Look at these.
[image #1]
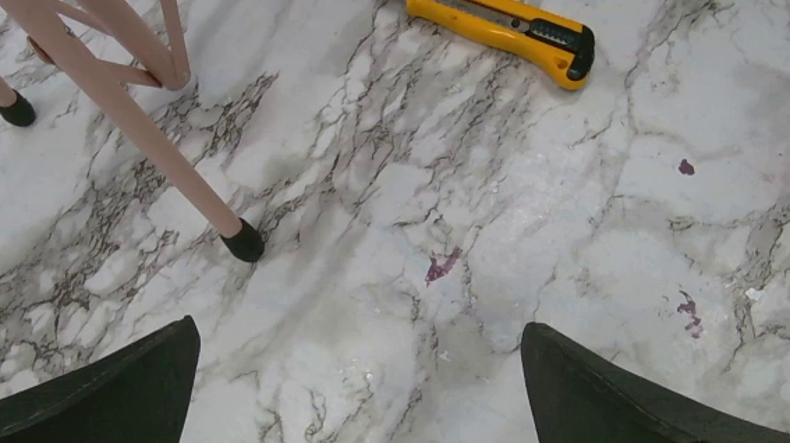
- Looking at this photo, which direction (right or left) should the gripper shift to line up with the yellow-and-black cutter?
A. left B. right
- B.
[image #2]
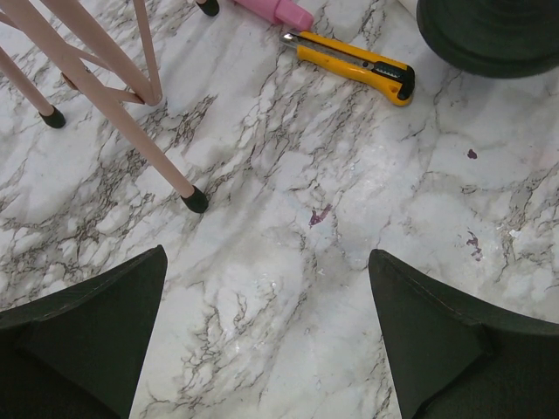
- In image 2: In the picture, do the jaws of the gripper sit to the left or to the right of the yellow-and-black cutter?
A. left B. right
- A.
